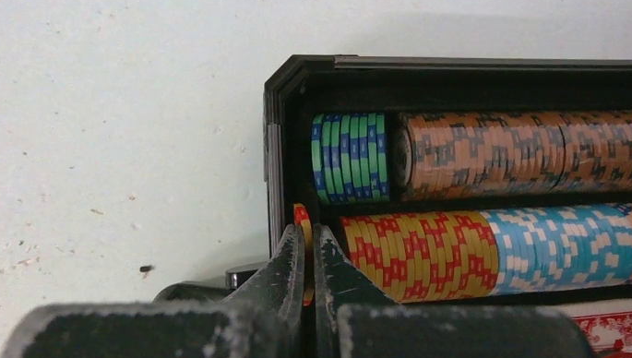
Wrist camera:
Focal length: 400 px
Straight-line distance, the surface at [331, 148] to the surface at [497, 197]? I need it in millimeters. Roughly 86 millimeters.
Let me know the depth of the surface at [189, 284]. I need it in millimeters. Roughly 176 millimeters.
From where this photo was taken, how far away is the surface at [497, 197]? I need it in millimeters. Roughly 186 millimeters.
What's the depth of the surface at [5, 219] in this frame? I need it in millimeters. Roughly 182 millimeters.
